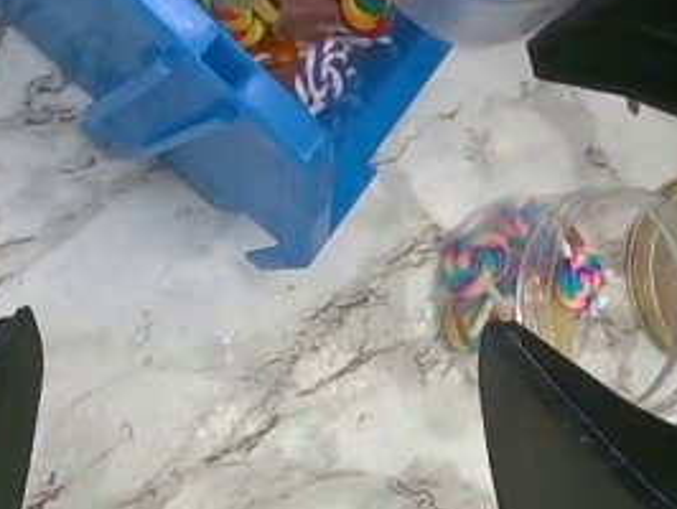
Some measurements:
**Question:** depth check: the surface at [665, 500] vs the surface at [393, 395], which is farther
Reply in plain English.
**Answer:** The surface at [393, 395], I'd say.

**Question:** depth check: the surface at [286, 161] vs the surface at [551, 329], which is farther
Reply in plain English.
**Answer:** The surface at [551, 329], I'd say.

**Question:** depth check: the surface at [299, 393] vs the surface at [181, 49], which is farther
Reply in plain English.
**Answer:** The surface at [299, 393], I'd say.

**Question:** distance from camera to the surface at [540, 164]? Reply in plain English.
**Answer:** About 413 mm.

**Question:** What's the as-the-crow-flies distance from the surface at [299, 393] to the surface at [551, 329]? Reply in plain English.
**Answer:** The distance is about 103 mm.

